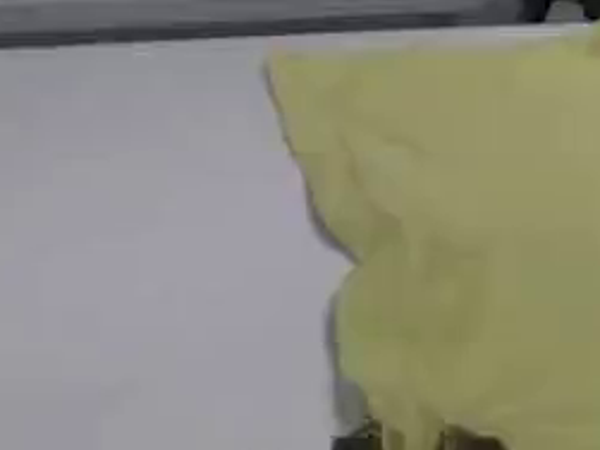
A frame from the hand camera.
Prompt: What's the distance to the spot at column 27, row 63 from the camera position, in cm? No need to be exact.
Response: ~59 cm.

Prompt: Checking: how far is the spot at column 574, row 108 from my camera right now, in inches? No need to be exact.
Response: ~18 in.

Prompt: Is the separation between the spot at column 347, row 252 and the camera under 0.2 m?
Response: No.

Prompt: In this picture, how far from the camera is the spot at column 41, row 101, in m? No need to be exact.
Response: ~0.52 m.

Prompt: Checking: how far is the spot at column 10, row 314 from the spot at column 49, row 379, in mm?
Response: ~47 mm.

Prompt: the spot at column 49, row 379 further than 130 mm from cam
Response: Yes.

